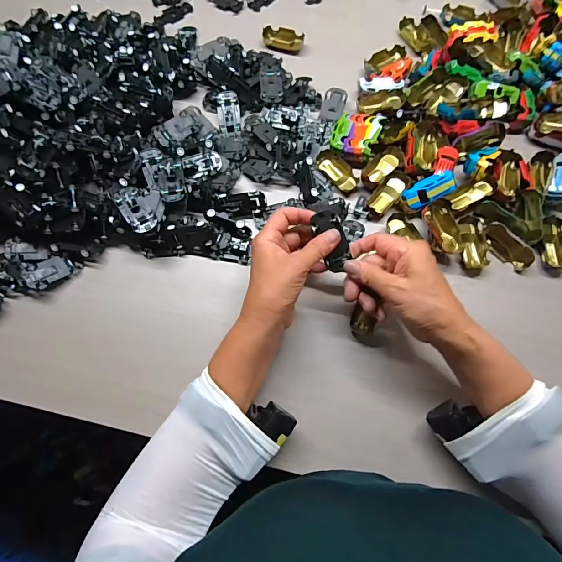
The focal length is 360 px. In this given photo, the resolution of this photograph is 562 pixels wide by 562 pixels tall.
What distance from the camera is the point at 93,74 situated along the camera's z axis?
0.482m

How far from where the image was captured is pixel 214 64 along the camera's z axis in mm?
519

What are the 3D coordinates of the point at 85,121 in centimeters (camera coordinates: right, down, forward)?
(-24.3, -19.9, 44.7)

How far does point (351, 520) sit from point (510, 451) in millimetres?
171

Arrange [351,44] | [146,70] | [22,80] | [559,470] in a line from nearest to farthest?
[559,470] < [22,80] < [146,70] < [351,44]

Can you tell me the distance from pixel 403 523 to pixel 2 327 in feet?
1.574

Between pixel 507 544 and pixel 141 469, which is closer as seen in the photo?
pixel 507 544

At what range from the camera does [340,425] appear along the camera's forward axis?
0.395 metres

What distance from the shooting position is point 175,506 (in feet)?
1.030

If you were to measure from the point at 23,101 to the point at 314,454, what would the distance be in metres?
0.520

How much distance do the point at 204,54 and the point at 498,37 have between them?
0.431m

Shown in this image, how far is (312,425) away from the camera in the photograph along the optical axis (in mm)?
398

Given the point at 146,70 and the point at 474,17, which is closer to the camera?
the point at 146,70

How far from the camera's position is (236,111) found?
20.10 inches

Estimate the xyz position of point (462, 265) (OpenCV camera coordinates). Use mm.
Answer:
(222, -19, 439)

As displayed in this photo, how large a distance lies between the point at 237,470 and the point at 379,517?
0.141 m

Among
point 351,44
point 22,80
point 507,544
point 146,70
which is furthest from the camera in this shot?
point 351,44

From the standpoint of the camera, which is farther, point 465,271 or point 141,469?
point 465,271

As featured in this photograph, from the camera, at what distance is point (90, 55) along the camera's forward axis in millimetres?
497

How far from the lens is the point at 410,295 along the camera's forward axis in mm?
321

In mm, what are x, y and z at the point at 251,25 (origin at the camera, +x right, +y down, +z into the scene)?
(-47, -407, 572)

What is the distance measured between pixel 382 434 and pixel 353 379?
6.3 centimetres

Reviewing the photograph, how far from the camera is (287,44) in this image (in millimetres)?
551
